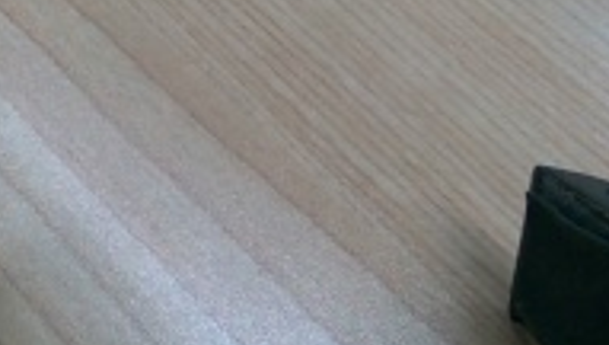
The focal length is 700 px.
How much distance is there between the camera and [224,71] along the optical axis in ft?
0.400

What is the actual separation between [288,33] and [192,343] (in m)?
0.059

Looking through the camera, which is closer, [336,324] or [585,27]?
[336,324]

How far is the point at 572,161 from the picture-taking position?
12.3 centimetres

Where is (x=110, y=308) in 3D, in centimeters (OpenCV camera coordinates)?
(-2.9, 2.0, 9.9)

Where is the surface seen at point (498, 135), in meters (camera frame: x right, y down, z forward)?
(0.032, -0.006, 0.124)

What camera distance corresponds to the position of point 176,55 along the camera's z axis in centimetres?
12.2

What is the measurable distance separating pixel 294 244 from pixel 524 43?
59mm

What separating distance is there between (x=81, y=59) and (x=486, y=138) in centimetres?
7.1

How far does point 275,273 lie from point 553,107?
2.28 inches

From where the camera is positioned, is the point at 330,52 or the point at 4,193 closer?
the point at 4,193

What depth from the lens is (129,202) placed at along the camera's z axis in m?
0.107

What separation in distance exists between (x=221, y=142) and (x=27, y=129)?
33 millimetres

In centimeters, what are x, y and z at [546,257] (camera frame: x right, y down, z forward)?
(2.8, 1.0, 8.8)

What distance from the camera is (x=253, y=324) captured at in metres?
0.102

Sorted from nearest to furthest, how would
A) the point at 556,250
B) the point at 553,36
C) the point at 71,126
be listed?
1. the point at 556,250
2. the point at 71,126
3. the point at 553,36

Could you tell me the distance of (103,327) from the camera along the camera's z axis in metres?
0.098

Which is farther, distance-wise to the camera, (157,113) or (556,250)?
(157,113)

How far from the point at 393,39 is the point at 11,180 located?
0.236 feet

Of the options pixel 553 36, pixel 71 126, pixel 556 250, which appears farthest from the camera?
pixel 553 36

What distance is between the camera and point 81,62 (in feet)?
0.388

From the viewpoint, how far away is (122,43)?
0.122 meters

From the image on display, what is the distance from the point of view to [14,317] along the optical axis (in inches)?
3.78
